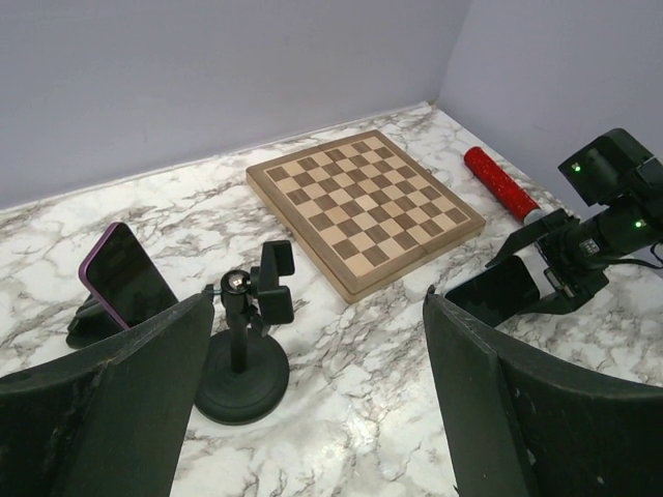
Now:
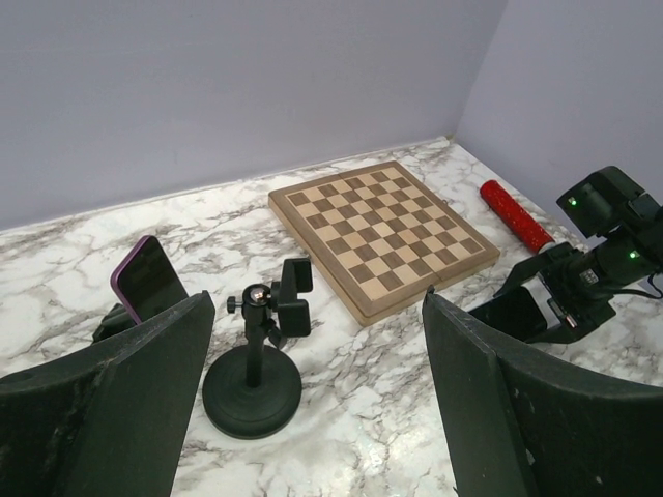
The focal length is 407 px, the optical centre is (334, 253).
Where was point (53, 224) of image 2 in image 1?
[17, 211]
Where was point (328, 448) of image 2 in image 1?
[319, 429]
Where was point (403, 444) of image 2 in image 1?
[393, 420]
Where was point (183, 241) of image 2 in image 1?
[159, 224]
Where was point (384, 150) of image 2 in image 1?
[365, 119]
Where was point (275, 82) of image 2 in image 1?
[246, 49]
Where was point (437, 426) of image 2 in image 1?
[427, 400]
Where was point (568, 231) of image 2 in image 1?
[552, 197]
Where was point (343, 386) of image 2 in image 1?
[331, 366]
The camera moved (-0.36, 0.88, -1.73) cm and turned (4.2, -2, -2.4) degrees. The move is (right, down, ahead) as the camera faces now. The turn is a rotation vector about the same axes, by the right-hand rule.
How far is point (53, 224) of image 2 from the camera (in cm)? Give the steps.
In image 1: (17, 211)
Lens distortion: small
With the camera's turn undone = (17, 211) rotated by (-4.2, 2, 2.4) degrees = (42, 229)
Shift in x = 42 - 53 = -11 px
Pixels from centre = 42 - 334 = -292 px
Depth = (focal length · move right - pixels from centre · move ahead) / shift = (407 · (-0.36) - (-292) · (-1.73)) / (-11) = (-146.52 - 505.16) / (-11) = -651.68 / (-11) = 59.2 cm
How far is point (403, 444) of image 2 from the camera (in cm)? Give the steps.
In image 1: (393, 420)
Lens distortion: small
With the camera's turn undone = (393, 420) rotated by (-4.2, 2, 2.4) degrees = (402, 460)
Shift in y = 460 - 444 = 16 px
Pixels from centre = 460 - 253 = 207 px
Depth = (focal length · move down - pixels from centre · move ahead) / shift = (407 · 0.88 - 207 · (-1.73)) / 16 = (358.16 - (-358.11)) / 16 = 716.27 / 16 = 44.8 cm
